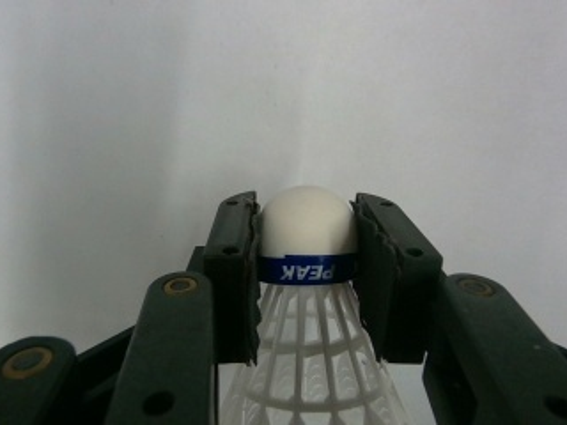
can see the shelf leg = No
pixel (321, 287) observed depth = 7.8 centimeters
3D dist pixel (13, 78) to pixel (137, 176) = 5.6 centimeters
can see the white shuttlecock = Yes
